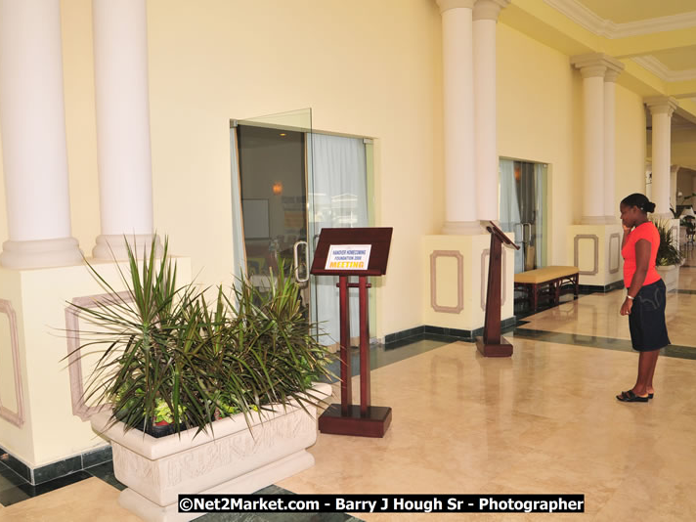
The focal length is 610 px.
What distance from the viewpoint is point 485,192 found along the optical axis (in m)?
7.50

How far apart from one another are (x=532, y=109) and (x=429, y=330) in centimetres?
422

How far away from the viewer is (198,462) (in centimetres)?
297

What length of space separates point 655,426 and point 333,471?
219 cm

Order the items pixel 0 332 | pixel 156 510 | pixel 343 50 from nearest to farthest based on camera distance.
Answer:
pixel 156 510
pixel 0 332
pixel 343 50

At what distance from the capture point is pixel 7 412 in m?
3.63

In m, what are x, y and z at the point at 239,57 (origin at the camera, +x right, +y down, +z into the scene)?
(-0.91, -1.71, 5.14)

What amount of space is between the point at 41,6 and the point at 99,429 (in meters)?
2.40

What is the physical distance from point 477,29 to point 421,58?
30.8 inches

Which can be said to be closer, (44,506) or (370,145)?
(44,506)

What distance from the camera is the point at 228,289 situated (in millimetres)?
4999

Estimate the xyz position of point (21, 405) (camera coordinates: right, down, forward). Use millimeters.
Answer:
(-1835, 809, 3466)

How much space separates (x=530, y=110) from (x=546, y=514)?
24.7 ft

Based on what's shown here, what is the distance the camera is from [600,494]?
3.10 meters

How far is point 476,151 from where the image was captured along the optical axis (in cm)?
748

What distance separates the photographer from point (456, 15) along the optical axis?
6955mm

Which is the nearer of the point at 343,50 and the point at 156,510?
the point at 156,510

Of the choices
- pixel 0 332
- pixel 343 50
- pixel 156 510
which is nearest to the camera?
pixel 156 510

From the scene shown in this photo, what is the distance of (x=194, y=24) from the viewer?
4.78 meters

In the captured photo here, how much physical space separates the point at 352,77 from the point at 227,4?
167 cm

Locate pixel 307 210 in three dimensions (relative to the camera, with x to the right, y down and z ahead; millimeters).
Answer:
(-335, -418, 5084)

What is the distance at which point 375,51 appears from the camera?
659 centimetres

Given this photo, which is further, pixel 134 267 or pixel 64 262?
pixel 64 262
